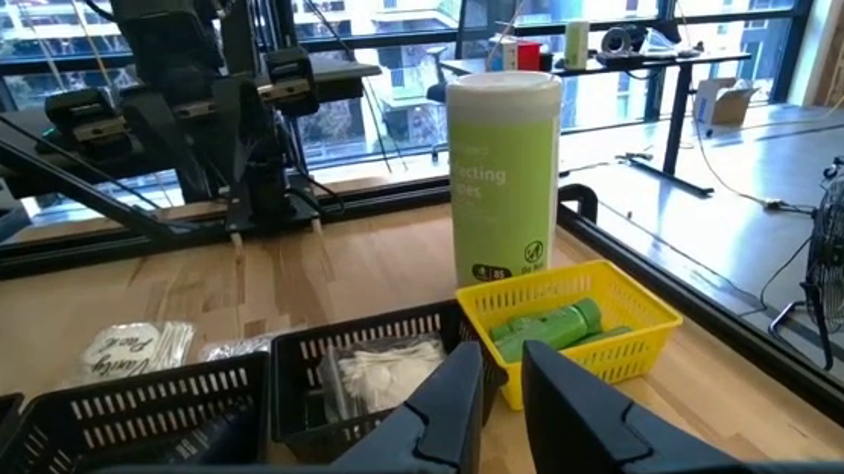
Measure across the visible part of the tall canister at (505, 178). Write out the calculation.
True size ≈ 10.0 cm
Edges: (450, 178), (557, 178)
Size in the image = 557 - 450 = 107 px
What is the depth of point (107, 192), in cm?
61.5
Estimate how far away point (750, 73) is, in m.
4.59
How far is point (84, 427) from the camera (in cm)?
34.7
